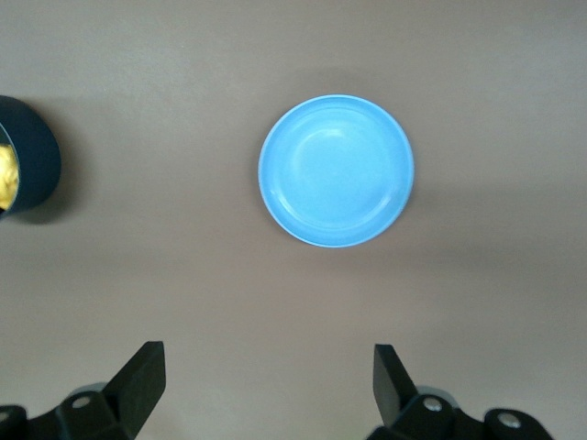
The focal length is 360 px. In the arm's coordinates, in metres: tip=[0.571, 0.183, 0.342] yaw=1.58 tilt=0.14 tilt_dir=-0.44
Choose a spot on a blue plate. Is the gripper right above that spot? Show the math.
Blue plate: at (337, 160)
Going straight down, the gripper lands at: (300, 206)
Error right in the picture ≈ 0.050 m
Error up in the picture ≈ 0.062 m
Picture right, in the arm's axes = (cos(yaw), sin(yaw)) = (cos(1.58), sin(1.58)) = (-0.009, 1.000)
Picture up, in the arm's axes = (-sin(yaw), cos(yaw)) = (-1.000, -0.009)
Move = error right × picture right + error up × picture up = 0.050 × (-0.009, 1.000) + 0.062 × (-1.000, -0.009) = (-0.062, 0.049) m
Goal = tip + move = (0.571, 0.183) + (-0.062, 0.049) = (0.509, 0.232) m
Length of the move = √((-0.062)² + 0.049²) = 0.079 m
Lined up (within 0.02 m)? 0.079 ≥ 0.02, so no
